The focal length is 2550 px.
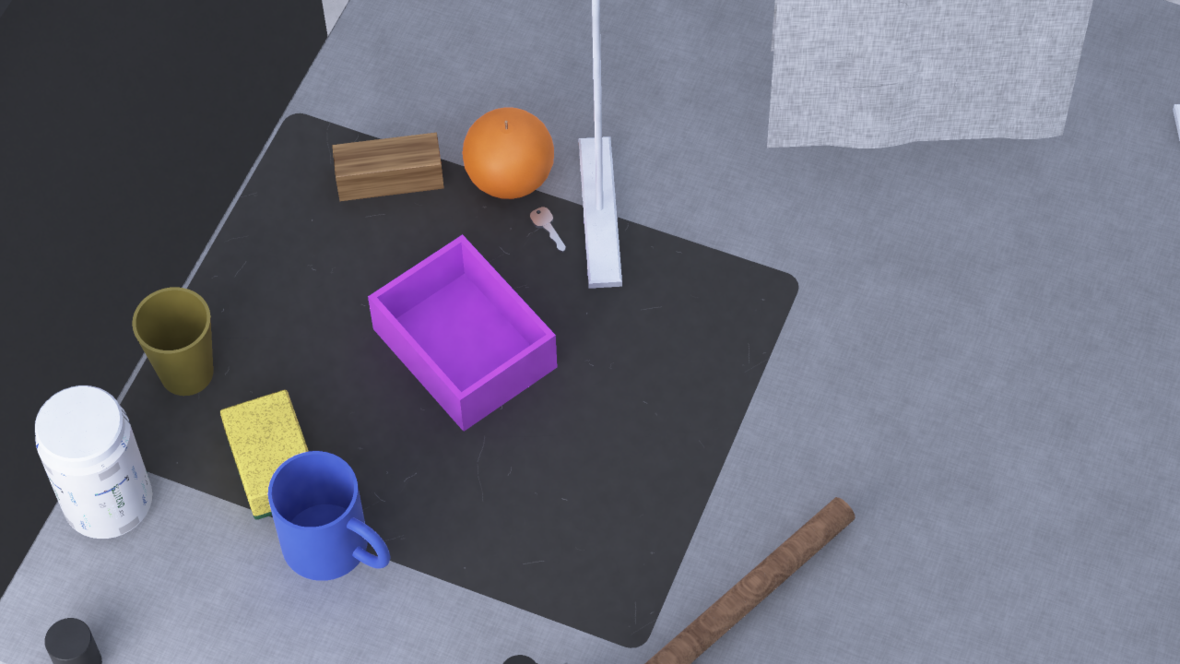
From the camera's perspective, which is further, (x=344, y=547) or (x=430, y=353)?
(x=430, y=353)

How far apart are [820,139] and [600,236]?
0.726ft

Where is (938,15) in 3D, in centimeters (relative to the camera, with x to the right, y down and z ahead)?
(28.7, -26.1, 210.1)

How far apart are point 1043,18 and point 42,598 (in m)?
0.965

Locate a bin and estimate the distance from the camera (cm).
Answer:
[463,332], 226.8 cm

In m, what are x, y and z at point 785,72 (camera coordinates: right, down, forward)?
(0.166, -0.219, 2.155)

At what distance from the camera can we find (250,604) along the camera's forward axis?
2.136m

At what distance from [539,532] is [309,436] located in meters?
0.223

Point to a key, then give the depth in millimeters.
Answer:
(546, 224), 2327 millimeters

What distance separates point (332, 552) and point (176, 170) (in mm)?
812

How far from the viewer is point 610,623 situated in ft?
6.960

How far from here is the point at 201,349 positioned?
2.183 m

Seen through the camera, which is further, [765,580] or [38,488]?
[38,488]

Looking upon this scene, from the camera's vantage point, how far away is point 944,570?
84.37 inches

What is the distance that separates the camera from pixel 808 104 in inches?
86.42

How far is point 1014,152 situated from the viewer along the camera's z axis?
93.12 inches

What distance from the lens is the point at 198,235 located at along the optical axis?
9.575 feet

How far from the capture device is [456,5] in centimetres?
246.5

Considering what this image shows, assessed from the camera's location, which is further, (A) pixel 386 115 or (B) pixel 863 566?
(A) pixel 386 115
